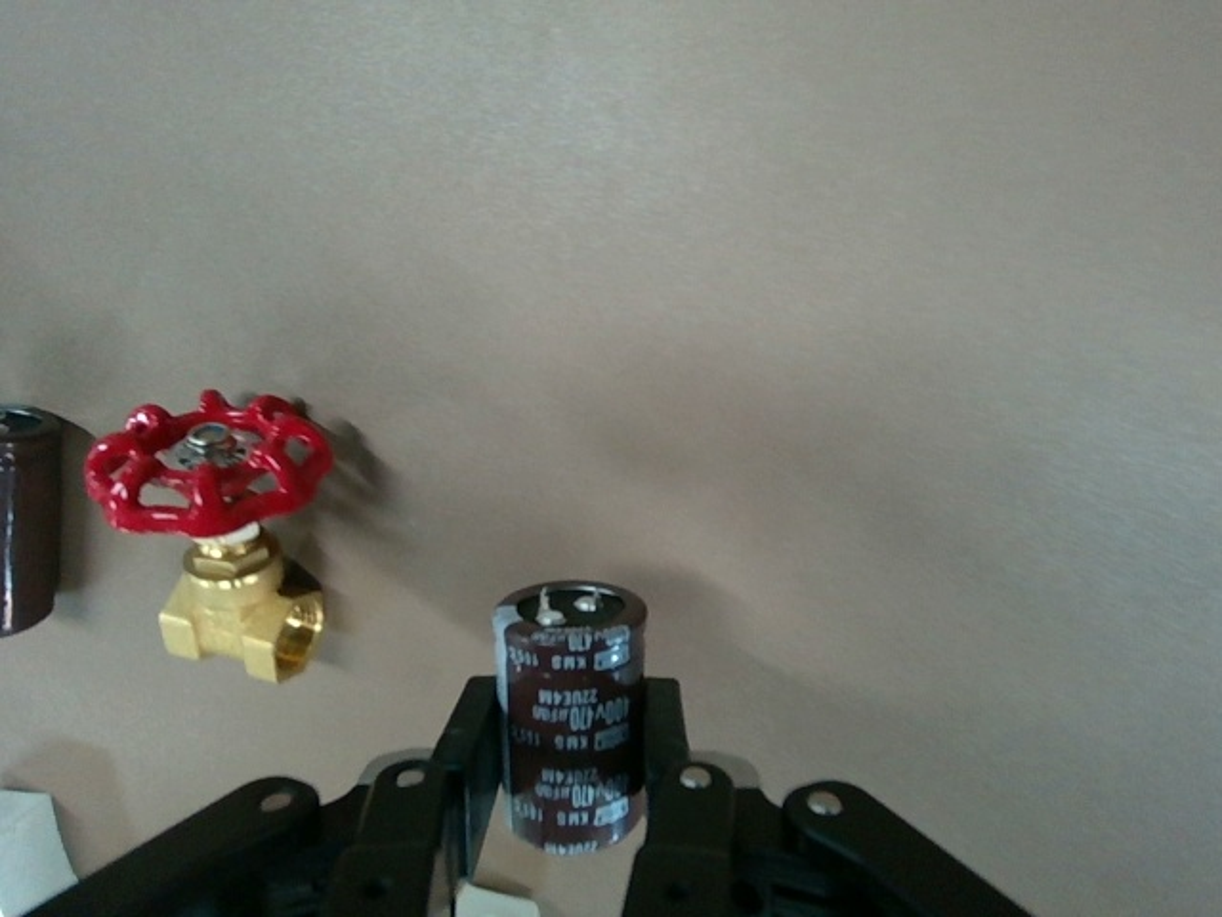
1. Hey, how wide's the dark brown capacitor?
The real width of the dark brown capacitor is roughly 2.8 centimeters.
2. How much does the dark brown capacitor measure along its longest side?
In the real world, the longest dimension of the dark brown capacitor is about 5.4 centimeters.
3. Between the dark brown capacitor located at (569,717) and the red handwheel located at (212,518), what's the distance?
The vector from the dark brown capacitor to the red handwheel has a length of 8.8 centimeters.
